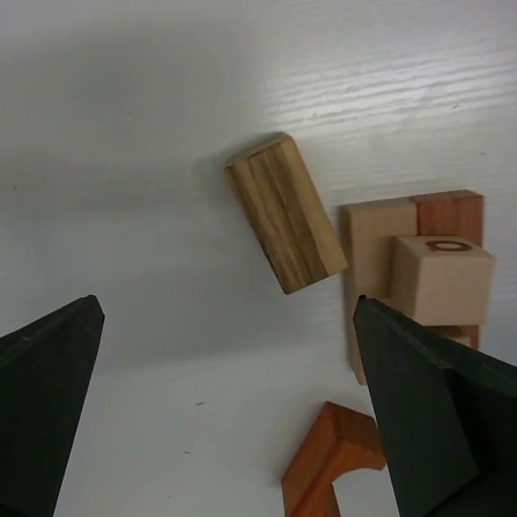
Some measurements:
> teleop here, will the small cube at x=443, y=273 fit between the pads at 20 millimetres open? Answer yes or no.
no
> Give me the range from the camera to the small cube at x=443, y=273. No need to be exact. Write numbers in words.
one hundred seventy-four millimetres
